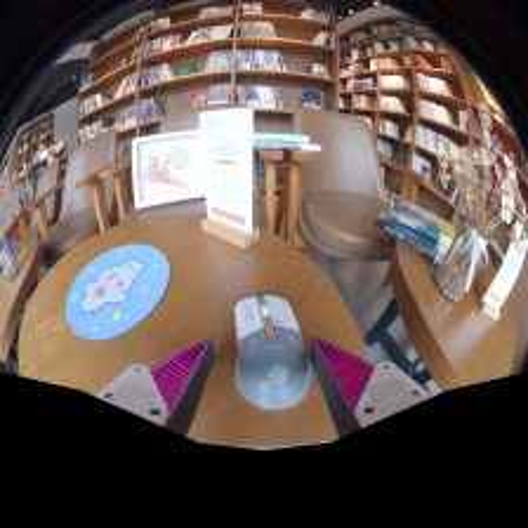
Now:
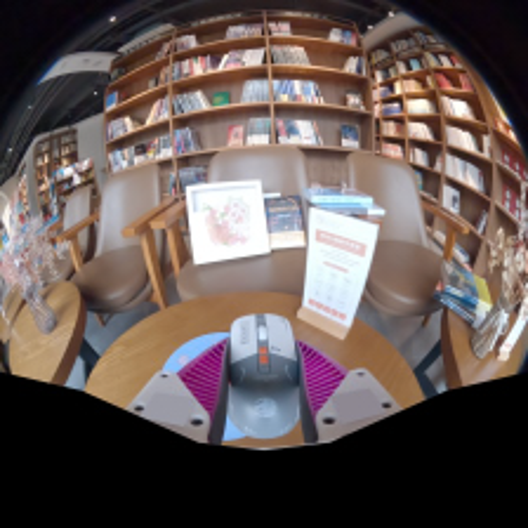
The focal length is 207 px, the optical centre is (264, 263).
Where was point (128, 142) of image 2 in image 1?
[97, 117]
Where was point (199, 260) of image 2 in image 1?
[139, 204]
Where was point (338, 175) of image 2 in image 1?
hidden
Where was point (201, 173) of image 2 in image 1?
hidden
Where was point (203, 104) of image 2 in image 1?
[168, 76]
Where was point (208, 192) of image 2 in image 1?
[153, 143]
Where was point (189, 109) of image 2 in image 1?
[155, 81]
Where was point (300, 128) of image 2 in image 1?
[260, 93]
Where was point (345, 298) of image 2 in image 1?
[239, 196]
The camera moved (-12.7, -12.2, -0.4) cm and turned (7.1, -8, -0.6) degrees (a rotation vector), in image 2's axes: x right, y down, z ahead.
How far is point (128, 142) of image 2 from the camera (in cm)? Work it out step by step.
In image 1: (97, 117)
Lens distortion: too large to triangulate
Estimated depth: about 155.8 cm
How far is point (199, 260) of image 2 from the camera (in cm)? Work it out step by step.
In image 1: (139, 204)
Lens distortion: too large to triangulate
Estimated depth: about 71.6 cm
